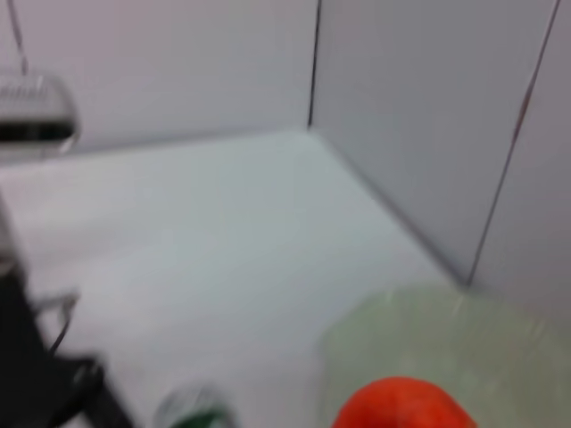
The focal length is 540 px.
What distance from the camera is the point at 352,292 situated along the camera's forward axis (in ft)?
1.865

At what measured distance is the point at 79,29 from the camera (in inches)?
27.79

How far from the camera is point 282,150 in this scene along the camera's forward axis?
0.811m

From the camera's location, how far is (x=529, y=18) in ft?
1.485

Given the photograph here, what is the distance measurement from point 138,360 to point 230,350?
3.18 inches

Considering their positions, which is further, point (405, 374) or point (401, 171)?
point (401, 171)

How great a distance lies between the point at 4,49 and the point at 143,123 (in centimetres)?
19.8

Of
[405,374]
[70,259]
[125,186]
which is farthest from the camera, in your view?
[125,186]

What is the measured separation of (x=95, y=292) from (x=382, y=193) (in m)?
0.375

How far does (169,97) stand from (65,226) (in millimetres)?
260

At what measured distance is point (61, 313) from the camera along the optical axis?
0.522 meters

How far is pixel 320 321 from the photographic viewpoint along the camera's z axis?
532mm

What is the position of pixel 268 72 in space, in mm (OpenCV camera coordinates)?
(-36, -216, 819)

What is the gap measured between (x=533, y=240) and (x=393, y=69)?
270 millimetres

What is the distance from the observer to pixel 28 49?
0.701 metres

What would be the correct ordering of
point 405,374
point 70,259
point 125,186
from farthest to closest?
1. point 125,186
2. point 70,259
3. point 405,374

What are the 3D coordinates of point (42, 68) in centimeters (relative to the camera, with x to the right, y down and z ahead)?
(-32.8, -19.4, 71.8)

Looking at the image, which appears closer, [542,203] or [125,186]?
[542,203]

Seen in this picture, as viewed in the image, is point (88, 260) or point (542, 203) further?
point (88, 260)

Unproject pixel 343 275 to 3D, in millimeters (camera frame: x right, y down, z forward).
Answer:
(56, 66, 587)

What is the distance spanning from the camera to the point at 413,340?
0.483 meters

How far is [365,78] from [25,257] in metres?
0.460

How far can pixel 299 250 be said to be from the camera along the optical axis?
0.619 metres
